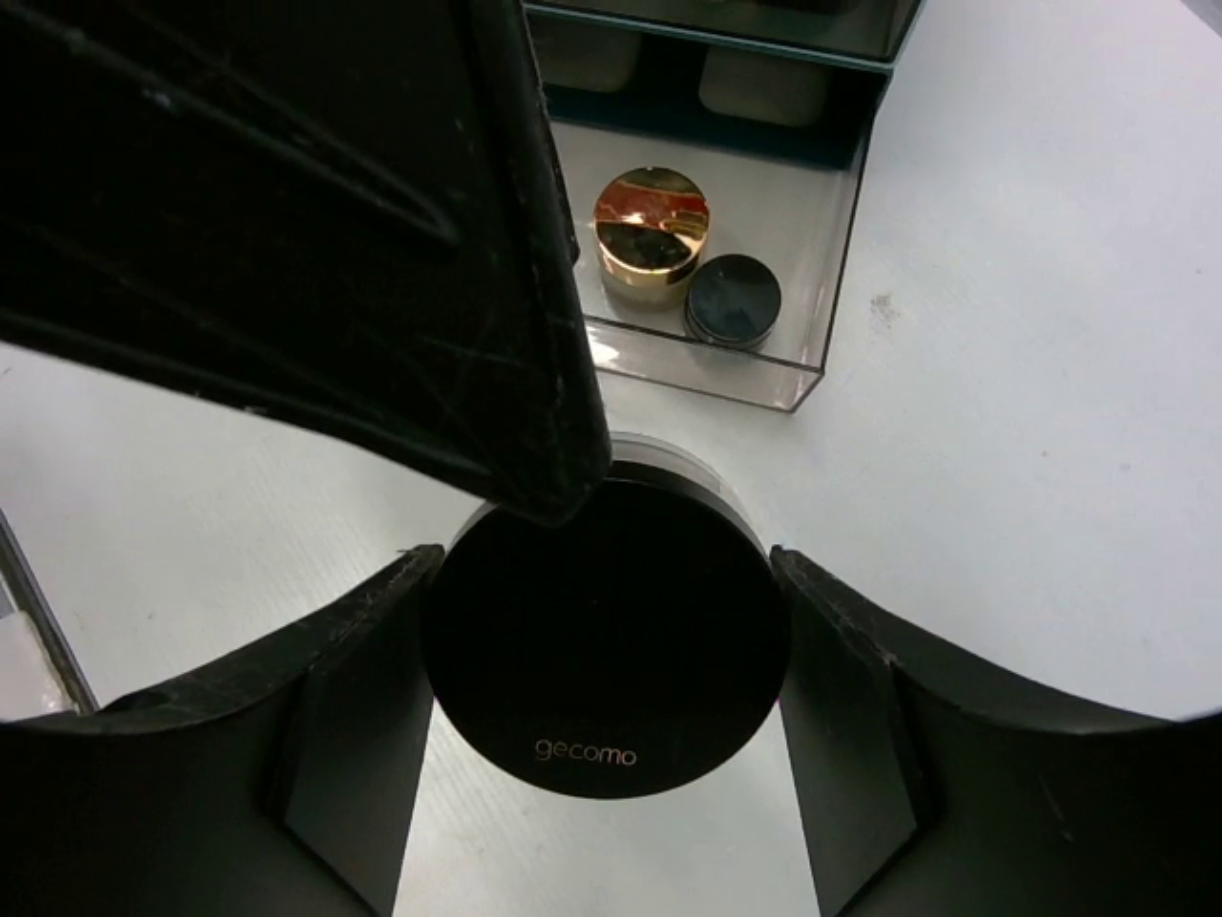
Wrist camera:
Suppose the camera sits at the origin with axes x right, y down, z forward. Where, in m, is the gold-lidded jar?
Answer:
(0.022, -0.113, 0.353)
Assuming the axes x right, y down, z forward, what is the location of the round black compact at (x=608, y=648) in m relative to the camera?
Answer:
(0.001, 0.032, 0.126)
